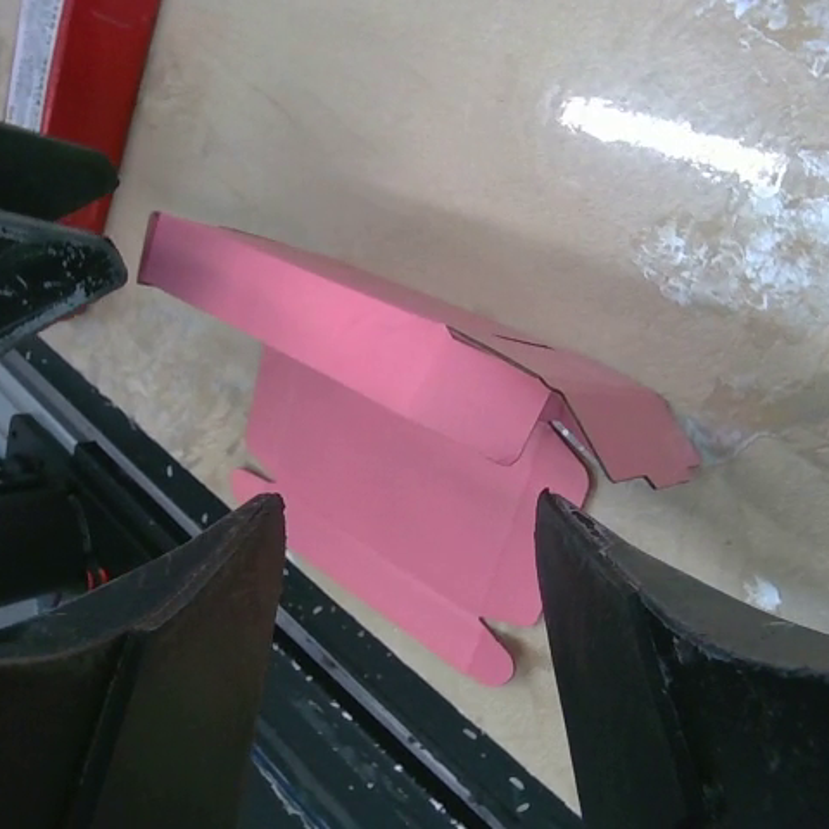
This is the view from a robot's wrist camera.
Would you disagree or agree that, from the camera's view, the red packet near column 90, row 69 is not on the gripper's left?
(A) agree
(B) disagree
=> B
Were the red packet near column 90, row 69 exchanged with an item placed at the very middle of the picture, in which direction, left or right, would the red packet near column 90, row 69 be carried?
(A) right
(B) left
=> A
